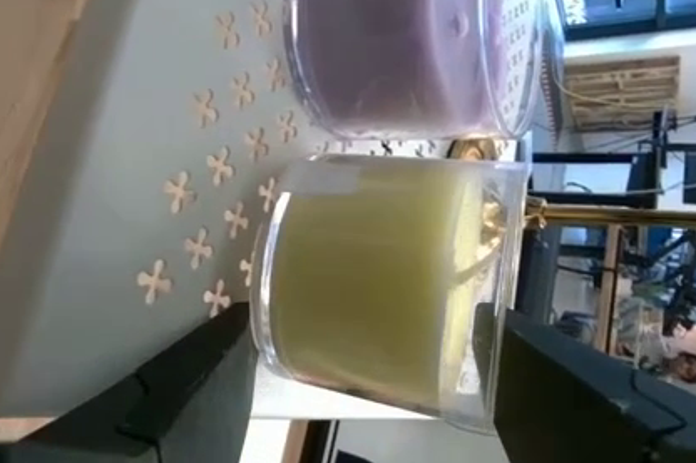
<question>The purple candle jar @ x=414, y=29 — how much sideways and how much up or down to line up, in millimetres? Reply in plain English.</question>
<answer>Move 7 millimetres to the right and 55 millimetres up.</answer>
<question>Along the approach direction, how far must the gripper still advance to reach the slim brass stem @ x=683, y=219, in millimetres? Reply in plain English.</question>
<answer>About 84 millimetres, forward only.</answer>
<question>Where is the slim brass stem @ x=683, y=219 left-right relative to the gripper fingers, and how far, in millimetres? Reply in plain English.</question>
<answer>It comes to 117 millimetres to the right.</answer>
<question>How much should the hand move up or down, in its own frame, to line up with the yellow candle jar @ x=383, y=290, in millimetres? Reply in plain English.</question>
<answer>Approximately 13 millimetres up.</answer>
